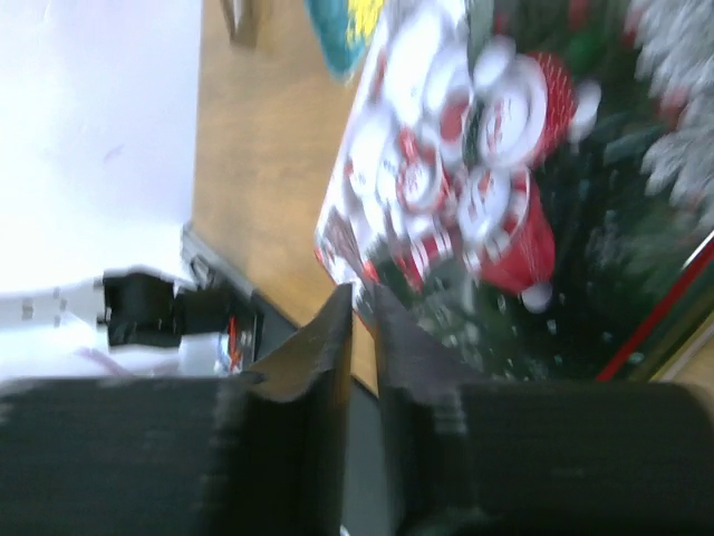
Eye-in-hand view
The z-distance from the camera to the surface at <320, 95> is 37.2 centimeters.
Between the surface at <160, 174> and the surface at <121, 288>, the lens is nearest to the surface at <121, 288>.
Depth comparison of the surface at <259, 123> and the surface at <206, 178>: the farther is the surface at <206, 178>.
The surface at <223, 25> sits 61.3 centimeters from the camera.
